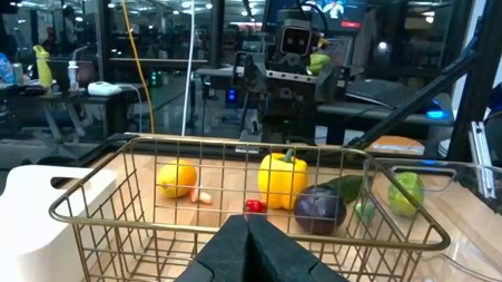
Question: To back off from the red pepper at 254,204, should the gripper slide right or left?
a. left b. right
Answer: a. left

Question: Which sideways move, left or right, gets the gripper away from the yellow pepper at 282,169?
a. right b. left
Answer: b. left

